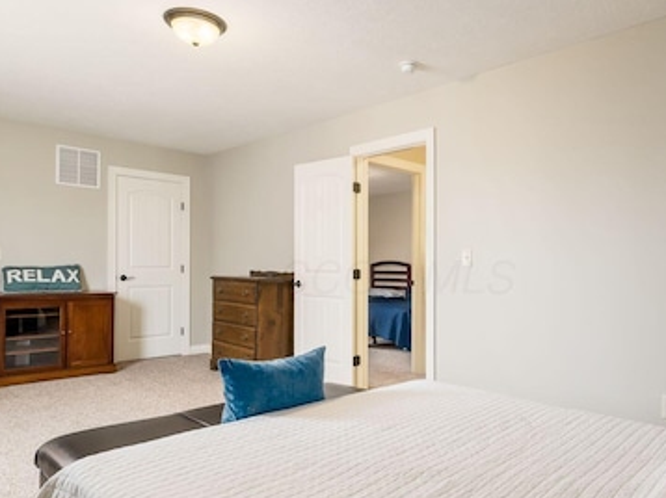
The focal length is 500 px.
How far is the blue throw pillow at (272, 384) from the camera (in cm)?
177.9
